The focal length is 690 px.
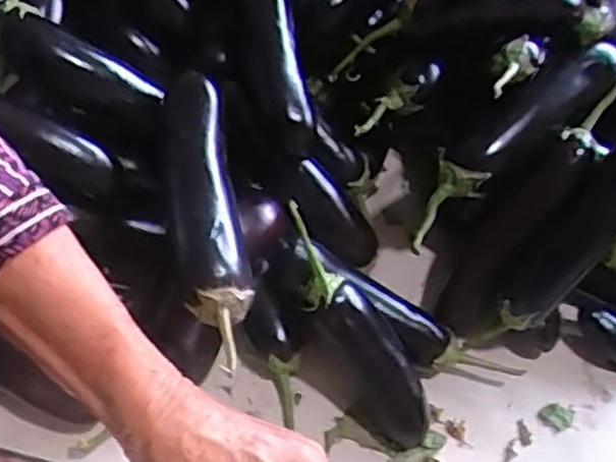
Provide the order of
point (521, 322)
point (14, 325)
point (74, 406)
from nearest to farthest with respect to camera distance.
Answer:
point (14, 325) < point (74, 406) < point (521, 322)

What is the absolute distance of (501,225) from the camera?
0.763 meters

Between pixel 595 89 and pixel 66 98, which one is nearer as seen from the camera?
pixel 66 98

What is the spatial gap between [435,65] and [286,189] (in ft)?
0.675

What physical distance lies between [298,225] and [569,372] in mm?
338

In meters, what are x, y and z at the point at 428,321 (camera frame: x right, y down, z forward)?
(0.122, 0.092, 0.713)

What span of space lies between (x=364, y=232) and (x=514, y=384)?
22.2 cm

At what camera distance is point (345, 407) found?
27.03 inches

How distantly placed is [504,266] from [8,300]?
21.34 inches

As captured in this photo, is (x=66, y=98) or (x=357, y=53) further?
(x=357, y=53)

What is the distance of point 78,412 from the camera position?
0.613 meters

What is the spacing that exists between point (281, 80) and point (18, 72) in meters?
0.244

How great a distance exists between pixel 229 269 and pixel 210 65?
25.3 centimetres

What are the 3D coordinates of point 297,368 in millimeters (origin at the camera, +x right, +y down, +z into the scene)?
(-10, 136, 687)

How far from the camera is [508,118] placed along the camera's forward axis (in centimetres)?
70.5

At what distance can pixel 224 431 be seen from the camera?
0.321 m

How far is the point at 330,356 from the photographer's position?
674 mm

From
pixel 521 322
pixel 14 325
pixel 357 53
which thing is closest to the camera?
pixel 14 325

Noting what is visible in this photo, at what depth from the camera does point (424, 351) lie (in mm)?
708

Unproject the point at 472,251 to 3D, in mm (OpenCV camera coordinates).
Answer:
(182, 23, 778)

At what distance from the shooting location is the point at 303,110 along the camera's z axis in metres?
0.662

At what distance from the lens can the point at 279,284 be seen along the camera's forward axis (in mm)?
724

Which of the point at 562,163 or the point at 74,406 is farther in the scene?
the point at 562,163
